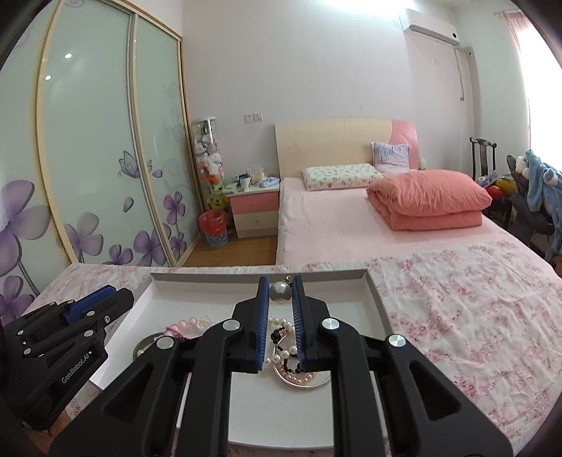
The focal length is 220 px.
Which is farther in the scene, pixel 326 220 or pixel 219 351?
pixel 326 220

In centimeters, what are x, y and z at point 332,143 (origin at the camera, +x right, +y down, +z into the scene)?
(49.8, -80.8, 192.6)

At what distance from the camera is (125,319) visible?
0.729 feet

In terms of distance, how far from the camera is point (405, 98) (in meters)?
1.729

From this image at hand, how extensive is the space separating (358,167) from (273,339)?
75.57 inches

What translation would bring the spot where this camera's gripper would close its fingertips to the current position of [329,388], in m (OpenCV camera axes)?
(0.044, 0.112, 0.027)

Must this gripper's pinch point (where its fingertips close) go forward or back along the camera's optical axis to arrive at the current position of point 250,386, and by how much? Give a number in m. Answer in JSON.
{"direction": "forward", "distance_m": 0.037}

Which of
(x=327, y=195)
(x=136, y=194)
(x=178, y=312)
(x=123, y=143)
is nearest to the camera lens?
(x=178, y=312)

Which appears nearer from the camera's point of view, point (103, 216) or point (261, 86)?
point (103, 216)

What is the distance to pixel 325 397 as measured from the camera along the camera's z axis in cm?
14.9

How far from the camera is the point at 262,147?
6.706 ft

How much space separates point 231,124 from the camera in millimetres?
1949

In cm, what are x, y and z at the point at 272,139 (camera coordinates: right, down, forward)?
(-8.2, -86.8, 200.9)

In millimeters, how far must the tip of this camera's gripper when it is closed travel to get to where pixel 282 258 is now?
822

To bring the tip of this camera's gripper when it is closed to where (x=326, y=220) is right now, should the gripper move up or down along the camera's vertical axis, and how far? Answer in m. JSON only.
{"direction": "up", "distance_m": 0.081}

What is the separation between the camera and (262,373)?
0.592ft

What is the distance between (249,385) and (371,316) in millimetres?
153

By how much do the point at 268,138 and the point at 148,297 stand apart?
6.523 feet

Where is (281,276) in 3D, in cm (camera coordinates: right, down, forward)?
(0.1, 6.3, 28.1)

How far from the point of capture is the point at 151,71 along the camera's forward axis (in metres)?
1.179

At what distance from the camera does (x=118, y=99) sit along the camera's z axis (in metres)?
0.920

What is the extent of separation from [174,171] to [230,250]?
0.868m

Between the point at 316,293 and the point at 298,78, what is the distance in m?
2.122

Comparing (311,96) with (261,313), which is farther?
(311,96)

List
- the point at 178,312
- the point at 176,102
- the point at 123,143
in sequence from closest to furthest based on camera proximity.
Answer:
the point at 178,312 < the point at 123,143 < the point at 176,102

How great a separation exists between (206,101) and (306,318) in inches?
91.61

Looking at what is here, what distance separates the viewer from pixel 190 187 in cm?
200.9
